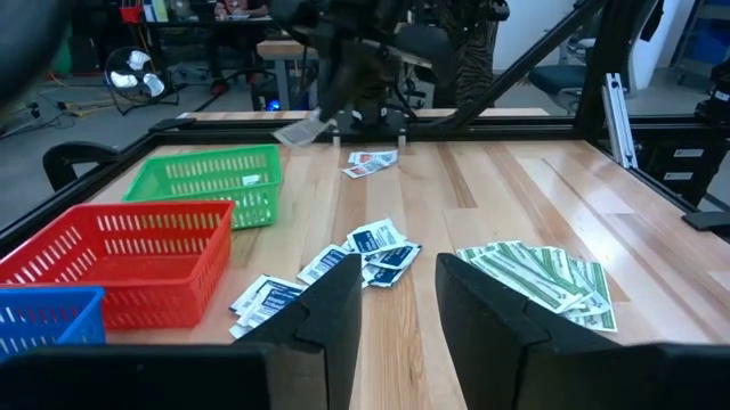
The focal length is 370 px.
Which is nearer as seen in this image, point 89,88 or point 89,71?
point 89,88

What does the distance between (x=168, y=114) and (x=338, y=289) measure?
157.20 inches

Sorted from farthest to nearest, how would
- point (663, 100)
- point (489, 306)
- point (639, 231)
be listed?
point (663, 100) → point (639, 231) → point (489, 306)

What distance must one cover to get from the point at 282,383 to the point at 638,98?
4265 mm

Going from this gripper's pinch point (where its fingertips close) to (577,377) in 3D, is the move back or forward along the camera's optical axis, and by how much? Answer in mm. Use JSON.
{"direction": "back", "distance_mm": 63}

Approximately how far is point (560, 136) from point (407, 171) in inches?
11.38

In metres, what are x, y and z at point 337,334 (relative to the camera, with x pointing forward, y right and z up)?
(0.064, -0.005, -0.022)

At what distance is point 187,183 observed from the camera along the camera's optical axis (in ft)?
1.493

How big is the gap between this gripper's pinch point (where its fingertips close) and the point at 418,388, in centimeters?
16.7

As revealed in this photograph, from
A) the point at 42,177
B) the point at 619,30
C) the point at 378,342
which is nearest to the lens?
the point at 378,342

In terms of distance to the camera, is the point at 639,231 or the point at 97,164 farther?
the point at 97,164

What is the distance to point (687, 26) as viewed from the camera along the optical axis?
3.478 metres

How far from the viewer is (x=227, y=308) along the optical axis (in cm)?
30.6

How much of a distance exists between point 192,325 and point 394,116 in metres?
0.466

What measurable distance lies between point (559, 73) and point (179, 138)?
2611mm

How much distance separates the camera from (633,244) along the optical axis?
1.210 feet

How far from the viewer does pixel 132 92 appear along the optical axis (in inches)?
140.53

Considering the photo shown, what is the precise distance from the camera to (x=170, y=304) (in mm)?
271

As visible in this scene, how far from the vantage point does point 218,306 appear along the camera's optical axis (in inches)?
12.10

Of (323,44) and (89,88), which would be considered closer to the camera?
(323,44)

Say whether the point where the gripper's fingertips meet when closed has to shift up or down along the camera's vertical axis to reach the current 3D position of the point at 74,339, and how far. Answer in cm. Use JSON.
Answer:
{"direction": "down", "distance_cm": 6.0}

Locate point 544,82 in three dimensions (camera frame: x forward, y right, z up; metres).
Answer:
(2.506, 1.209, 0.862)

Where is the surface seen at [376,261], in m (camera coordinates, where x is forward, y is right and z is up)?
(0.346, 0.009, -0.049)

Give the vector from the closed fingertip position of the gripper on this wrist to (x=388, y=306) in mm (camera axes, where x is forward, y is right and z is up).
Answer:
(195, 7, -62)

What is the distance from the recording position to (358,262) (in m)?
0.100

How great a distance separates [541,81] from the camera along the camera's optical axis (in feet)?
8.365

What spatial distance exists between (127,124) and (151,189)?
3578mm
